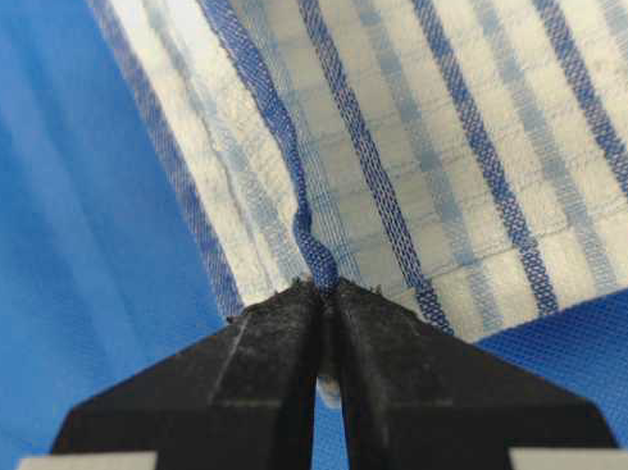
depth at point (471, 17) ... 203 mm
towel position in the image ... (460, 114)
